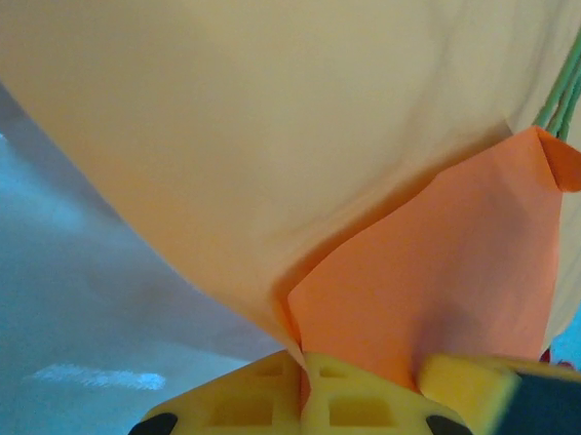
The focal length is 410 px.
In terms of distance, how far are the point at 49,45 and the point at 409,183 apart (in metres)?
0.135

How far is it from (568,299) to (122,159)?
0.487m

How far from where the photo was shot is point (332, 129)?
0.435 feet

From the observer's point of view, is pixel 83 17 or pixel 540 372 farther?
pixel 540 372

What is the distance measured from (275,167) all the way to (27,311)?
7.1cm

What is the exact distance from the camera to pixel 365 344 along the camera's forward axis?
6.36 inches

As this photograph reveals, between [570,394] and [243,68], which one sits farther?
[570,394]

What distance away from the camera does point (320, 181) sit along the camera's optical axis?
135 mm

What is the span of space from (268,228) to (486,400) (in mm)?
100

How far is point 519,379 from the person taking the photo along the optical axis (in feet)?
0.455

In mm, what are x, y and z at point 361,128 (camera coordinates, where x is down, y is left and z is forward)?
(-31, -25, 142)

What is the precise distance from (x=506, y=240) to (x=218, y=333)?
0.620 feet

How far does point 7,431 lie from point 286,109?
0.342 feet

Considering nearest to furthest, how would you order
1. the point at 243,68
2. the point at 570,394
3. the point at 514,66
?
the point at 243,68
the point at 570,394
the point at 514,66

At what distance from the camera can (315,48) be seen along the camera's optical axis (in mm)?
119

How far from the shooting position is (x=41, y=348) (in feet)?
0.294

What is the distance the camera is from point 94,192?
89 millimetres

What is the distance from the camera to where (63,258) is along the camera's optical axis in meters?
0.088

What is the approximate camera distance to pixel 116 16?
84 mm

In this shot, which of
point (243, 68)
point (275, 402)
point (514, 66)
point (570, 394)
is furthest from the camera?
point (514, 66)

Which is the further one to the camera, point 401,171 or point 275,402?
point 401,171

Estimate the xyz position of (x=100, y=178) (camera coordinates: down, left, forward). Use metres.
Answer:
(-0.009, 0.042, 0.089)

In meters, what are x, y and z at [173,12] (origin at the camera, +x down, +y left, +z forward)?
(-0.046, 0.026, 0.091)
